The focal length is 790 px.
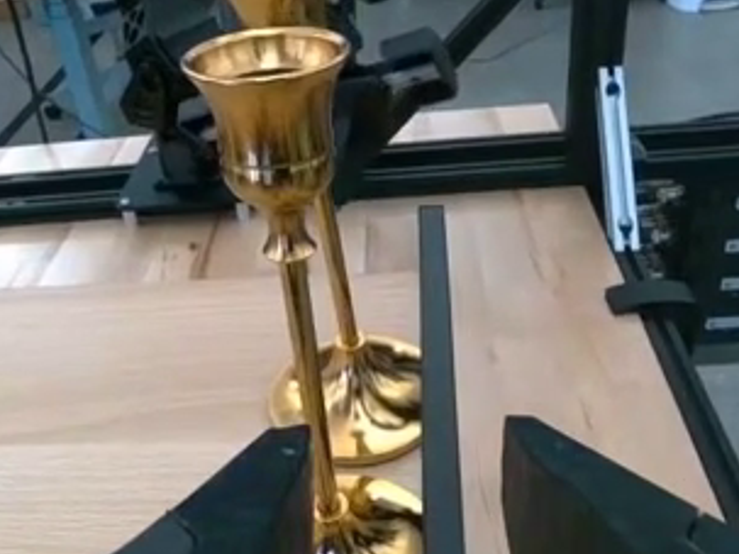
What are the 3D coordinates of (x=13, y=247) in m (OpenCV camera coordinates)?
(-0.326, -0.027, 0.710)

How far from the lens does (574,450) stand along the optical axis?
94 millimetres

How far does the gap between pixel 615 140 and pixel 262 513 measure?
62.9 centimetres

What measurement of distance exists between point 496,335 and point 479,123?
359 mm

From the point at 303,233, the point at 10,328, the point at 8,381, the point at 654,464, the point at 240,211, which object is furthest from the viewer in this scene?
the point at 240,211

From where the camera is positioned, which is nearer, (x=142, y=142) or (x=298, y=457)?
(x=298, y=457)

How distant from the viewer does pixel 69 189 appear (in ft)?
2.559

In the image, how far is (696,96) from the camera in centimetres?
292.0

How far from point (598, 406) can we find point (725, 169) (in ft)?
1.052

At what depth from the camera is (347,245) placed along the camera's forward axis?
66.8cm

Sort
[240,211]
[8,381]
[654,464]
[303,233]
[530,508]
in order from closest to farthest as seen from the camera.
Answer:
[530,508] < [303,233] < [8,381] < [654,464] < [240,211]

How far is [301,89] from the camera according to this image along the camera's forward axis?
145mm

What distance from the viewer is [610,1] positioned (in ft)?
2.069

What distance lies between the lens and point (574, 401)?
19.68 inches

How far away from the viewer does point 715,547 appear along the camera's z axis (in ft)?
0.225

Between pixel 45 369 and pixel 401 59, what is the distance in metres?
0.286

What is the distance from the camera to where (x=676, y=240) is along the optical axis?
744 mm

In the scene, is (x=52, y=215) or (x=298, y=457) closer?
(x=298, y=457)

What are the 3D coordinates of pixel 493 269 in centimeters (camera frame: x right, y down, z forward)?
(9.6, -0.5, 62.4)

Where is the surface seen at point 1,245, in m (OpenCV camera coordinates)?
(-0.340, -0.029, 0.716)

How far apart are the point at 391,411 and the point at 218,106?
15.6 cm

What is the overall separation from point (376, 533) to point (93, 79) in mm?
2454

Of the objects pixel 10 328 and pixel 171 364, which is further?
pixel 10 328
